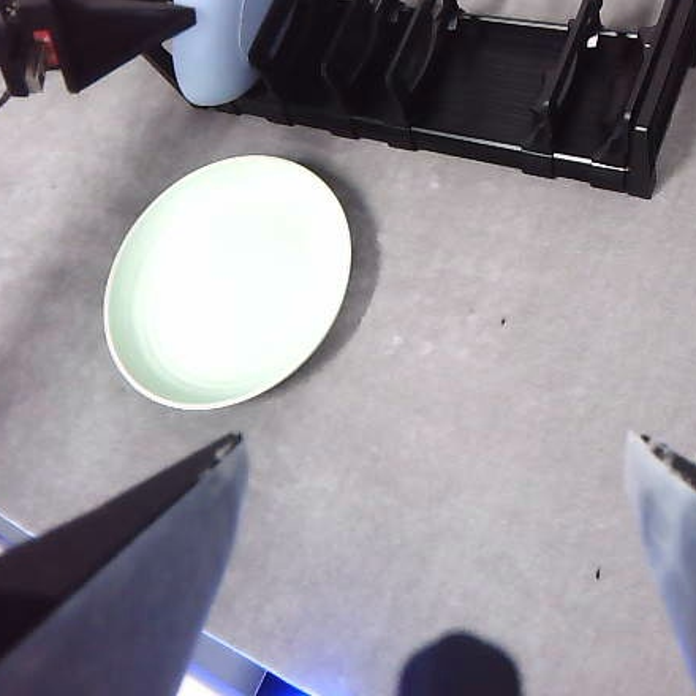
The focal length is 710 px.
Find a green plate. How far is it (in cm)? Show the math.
Pixel: (228, 280)
Edges: (128, 382), (327, 183)
Size in the image = sqrt((327 - 128)**2 + (382 - 183)**2) = 281 px
Physical size ~ 20.3 cm
Depth = focal length * physical size / size in the image = 710 * 20.3 / 281 = 51.3 cm
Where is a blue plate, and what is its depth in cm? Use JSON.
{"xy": [231, 10], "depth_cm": 47.2}
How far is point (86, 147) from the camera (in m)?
0.64
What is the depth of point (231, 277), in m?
0.55
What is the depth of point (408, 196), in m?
0.53
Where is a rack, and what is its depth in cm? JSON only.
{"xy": [484, 70], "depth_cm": 54.1}
